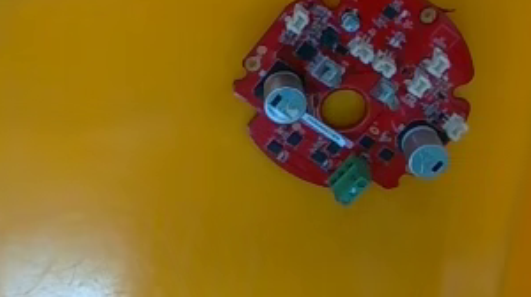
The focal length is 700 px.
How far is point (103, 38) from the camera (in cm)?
27.0
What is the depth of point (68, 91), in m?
0.277
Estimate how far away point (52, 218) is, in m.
0.295
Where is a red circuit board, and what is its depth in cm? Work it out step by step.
Location: (416, 36)
Opposite edges: (267, 154), (446, 12)
Size in the image = sqrt((446 - 267)**2 + (154 - 12)**2) = 228 px
Physical size ~ 9.1 cm
Distance = focal length * physical size / size in the image = 700 * 9.1 / 228 = 27.9 cm
